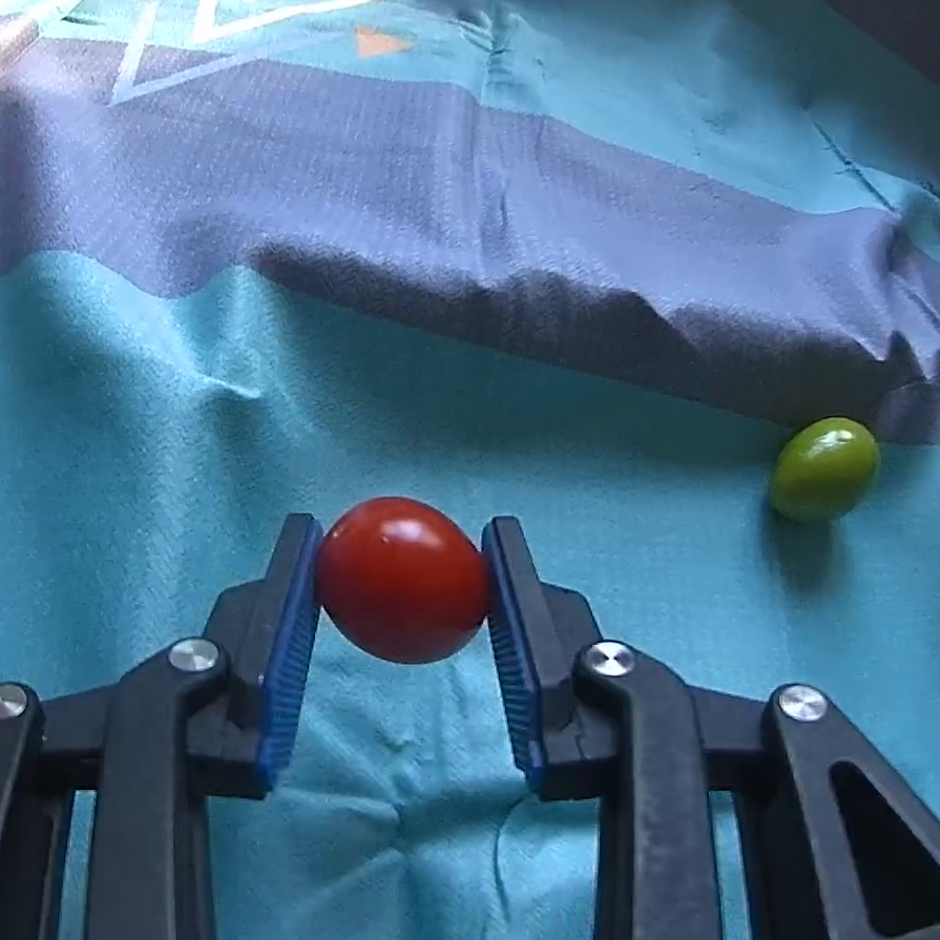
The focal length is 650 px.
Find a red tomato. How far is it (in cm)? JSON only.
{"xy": [398, 576], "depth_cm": 10.2}
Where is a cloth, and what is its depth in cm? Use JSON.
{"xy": [457, 116], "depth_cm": 26.3}
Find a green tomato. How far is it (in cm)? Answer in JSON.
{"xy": [824, 472], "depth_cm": 17.1}
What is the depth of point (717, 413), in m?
0.195
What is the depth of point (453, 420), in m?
0.181
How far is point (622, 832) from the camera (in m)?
0.051
